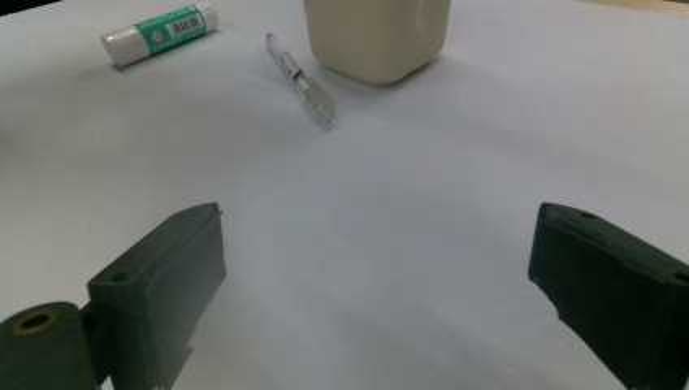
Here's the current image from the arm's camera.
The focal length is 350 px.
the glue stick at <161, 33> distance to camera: 297 millimeters
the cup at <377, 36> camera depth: 212 millimeters
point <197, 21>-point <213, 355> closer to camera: point <213, 355>
